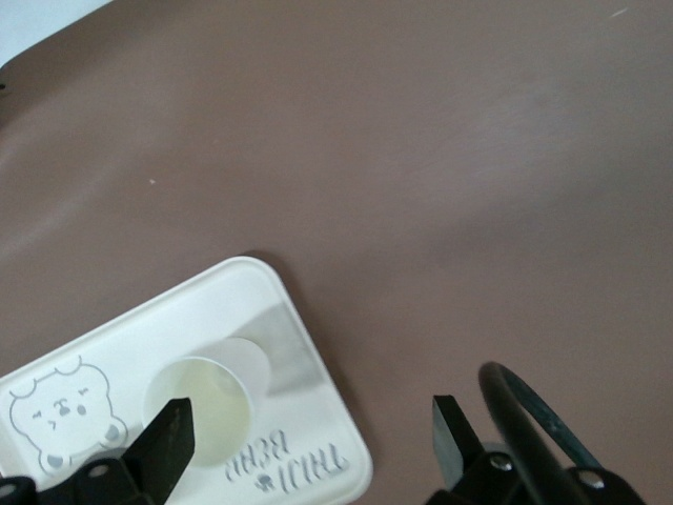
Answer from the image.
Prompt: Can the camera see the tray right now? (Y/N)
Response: Y

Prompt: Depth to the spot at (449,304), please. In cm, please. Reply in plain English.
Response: The distance from the camera to the spot at (449,304) is 32.3 cm.

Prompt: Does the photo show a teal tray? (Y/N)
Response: N

